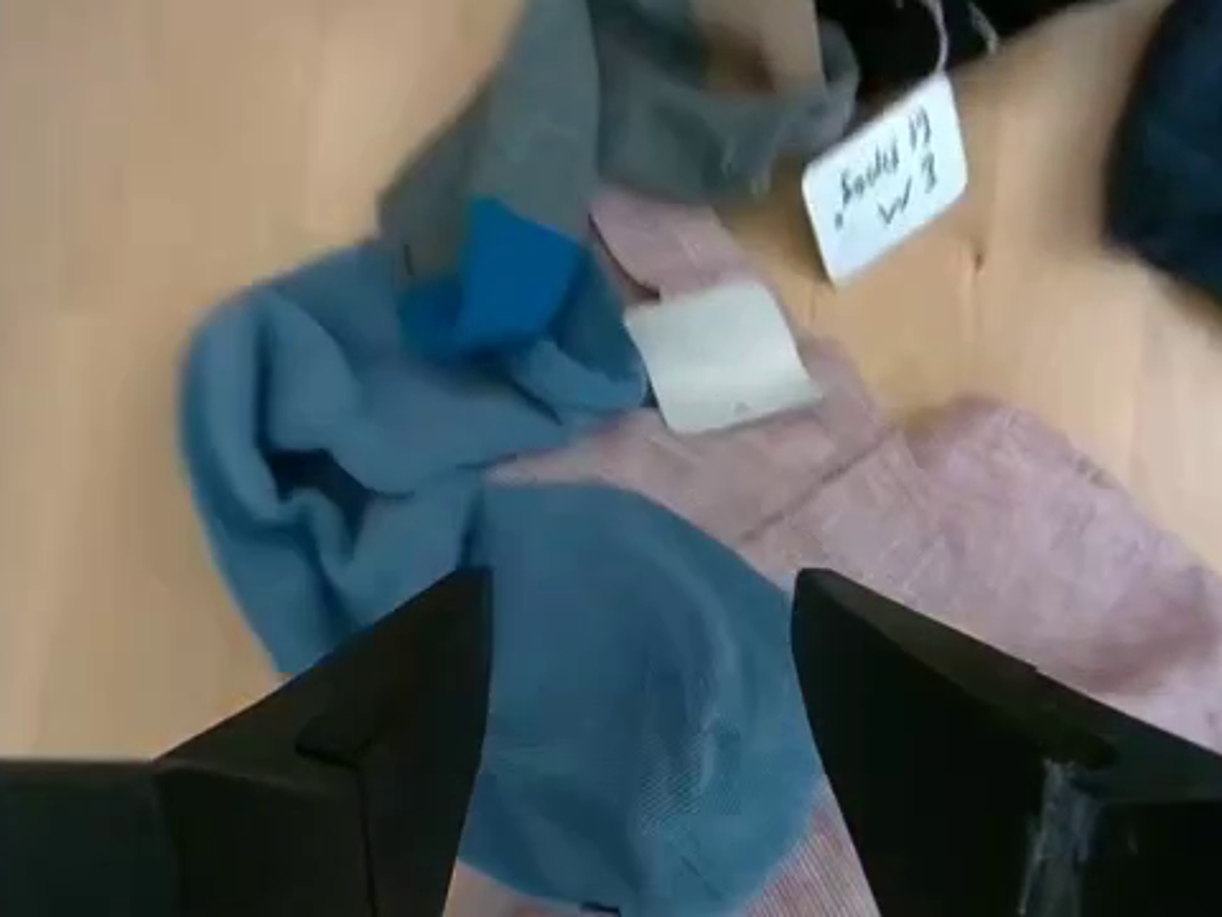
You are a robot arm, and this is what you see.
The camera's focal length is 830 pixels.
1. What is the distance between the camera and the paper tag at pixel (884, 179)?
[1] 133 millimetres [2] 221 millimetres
2
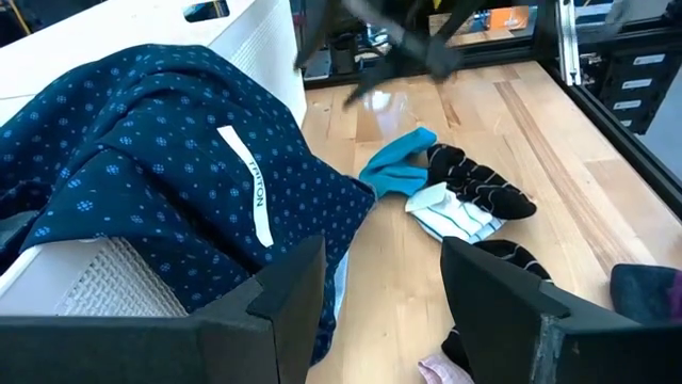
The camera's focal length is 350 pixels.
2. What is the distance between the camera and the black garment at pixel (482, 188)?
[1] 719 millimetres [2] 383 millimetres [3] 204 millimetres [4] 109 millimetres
2
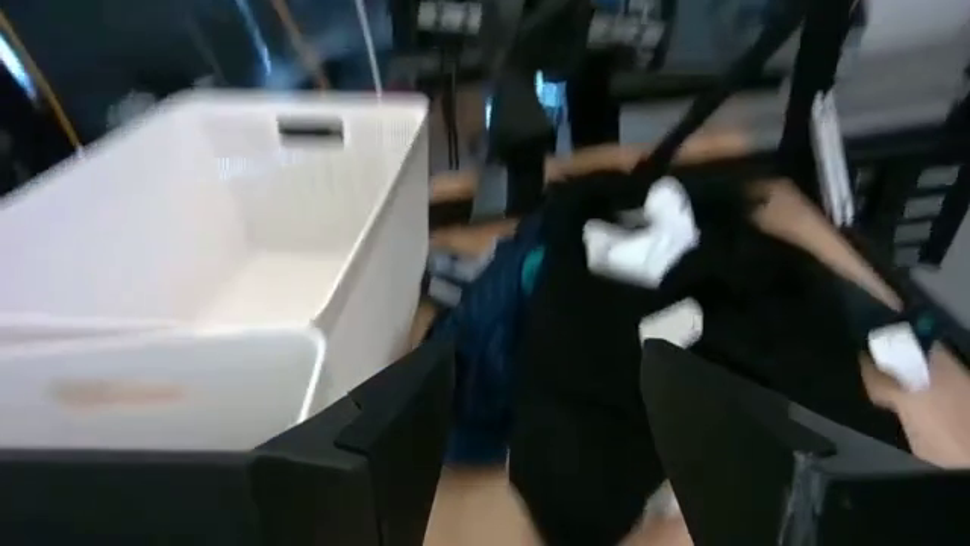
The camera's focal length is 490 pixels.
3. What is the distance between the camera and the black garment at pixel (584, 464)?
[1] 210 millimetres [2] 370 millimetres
2
